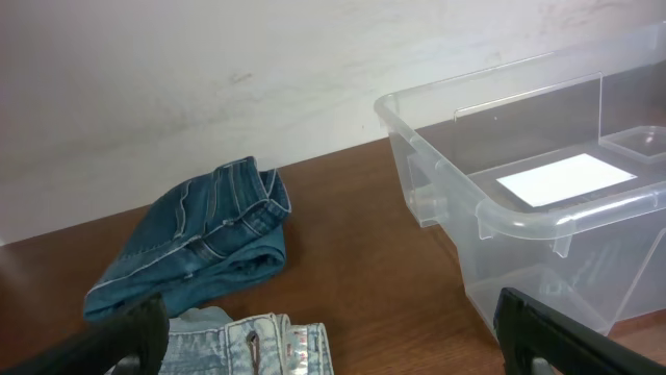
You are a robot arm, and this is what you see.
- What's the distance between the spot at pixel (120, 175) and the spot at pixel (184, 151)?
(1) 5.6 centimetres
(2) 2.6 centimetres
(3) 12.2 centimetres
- (3) 12.2 centimetres
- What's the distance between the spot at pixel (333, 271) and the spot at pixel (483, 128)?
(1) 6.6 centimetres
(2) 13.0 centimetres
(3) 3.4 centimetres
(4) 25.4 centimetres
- (4) 25.4 centimetres
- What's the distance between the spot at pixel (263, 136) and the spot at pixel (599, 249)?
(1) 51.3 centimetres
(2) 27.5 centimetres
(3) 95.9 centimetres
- (1) 51.3 centimetres
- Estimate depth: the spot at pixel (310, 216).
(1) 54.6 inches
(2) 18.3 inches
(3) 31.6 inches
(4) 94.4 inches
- (2) 18.3 inches
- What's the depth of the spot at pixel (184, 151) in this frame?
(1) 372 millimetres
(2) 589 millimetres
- (2) 589 millimetres
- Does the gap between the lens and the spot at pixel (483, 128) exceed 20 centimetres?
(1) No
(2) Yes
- (2) Yes
